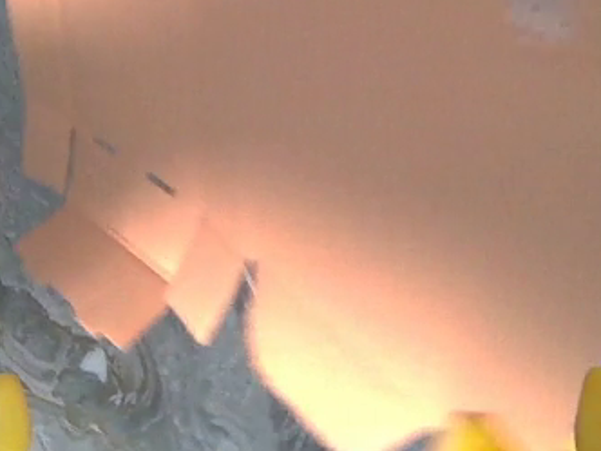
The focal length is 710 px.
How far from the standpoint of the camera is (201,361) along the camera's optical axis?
0.521 m

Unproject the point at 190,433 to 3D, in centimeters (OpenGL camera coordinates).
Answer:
(-7.5, -14.1, -50.4)

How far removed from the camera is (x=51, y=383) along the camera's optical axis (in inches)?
16.67

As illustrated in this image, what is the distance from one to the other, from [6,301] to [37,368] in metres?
0.043

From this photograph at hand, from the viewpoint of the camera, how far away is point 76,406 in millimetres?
435

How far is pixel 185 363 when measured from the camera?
0.509 meters

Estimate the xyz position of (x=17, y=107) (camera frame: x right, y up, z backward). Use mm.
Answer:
(-174, 72, -426)

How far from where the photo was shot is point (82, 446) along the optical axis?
43.4 cm

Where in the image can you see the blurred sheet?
(353, 124)

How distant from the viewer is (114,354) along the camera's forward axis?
46.1 cm

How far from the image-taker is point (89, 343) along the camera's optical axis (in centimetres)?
44.7

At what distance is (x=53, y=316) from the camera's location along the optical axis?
42.9 cm
